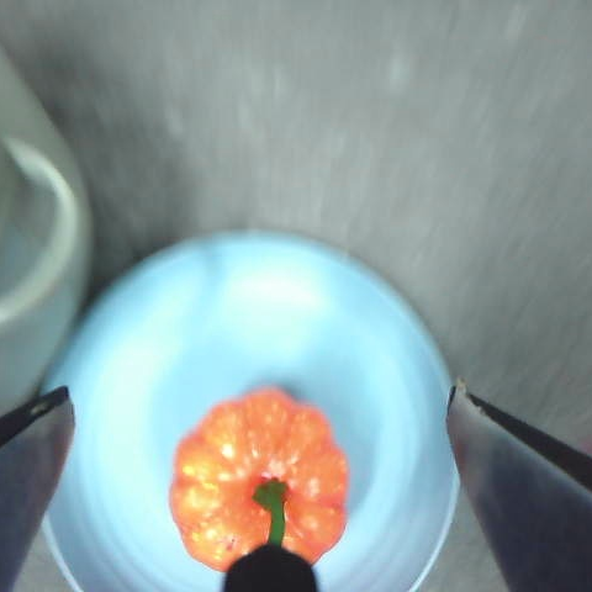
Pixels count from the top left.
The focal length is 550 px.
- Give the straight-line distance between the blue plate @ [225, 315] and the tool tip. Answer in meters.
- 0.175 meters
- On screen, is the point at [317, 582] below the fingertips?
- yes
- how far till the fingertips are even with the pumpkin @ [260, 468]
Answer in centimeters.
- 7.0 centimeters
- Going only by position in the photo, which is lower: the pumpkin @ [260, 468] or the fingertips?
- the pumpkin @ [260, 468]
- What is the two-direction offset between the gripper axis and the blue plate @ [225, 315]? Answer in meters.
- left: 0.020 meters, down: 0.049 meters
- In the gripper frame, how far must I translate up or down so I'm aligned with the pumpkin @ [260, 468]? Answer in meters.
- down: 0.075 meters
